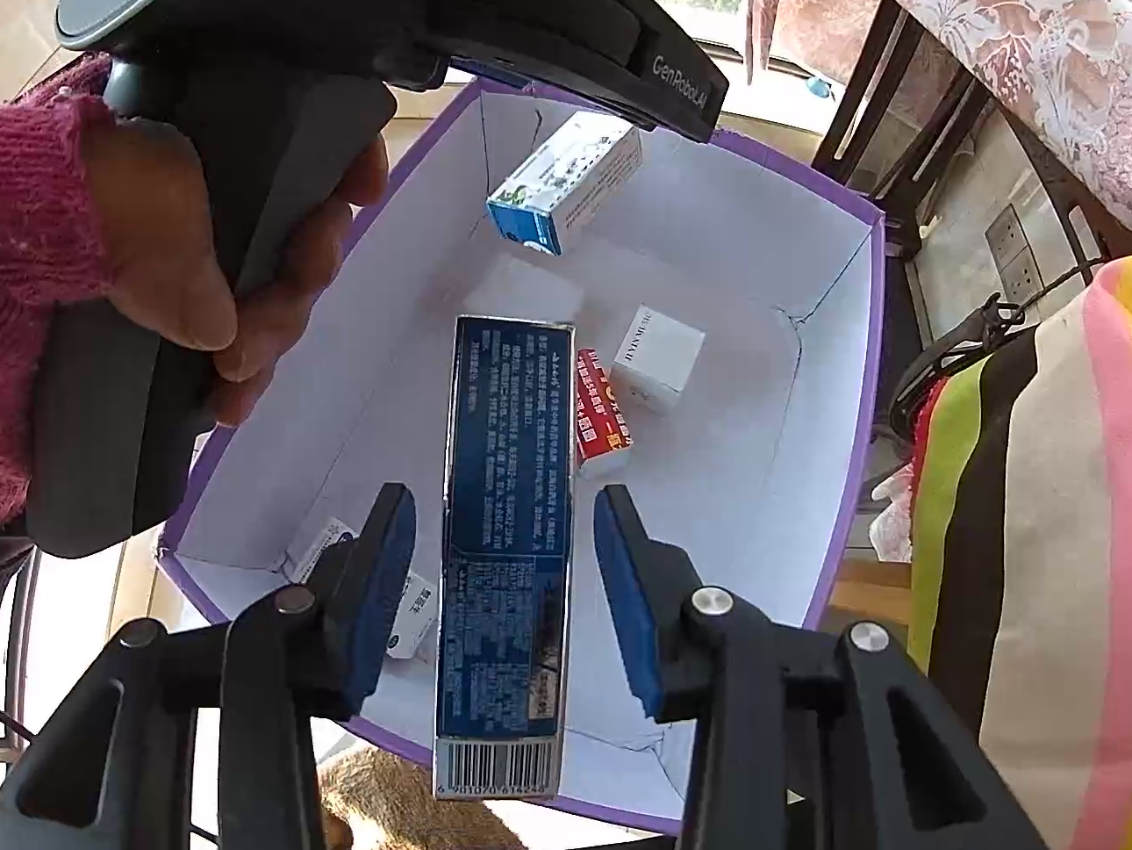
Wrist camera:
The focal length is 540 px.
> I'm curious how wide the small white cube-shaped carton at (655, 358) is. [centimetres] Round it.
Probably around 4 centimetres.
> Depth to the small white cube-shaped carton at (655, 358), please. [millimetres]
About 274 millimetres from the camera.
